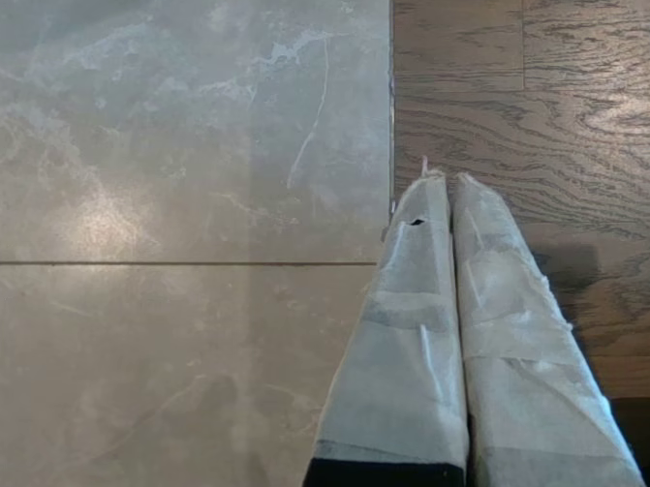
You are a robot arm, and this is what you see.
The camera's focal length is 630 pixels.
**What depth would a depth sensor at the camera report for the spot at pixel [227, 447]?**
About 24.8 inches.

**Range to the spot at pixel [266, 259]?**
About 24.7 inches.

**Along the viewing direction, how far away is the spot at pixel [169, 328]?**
About 25.3 inches.

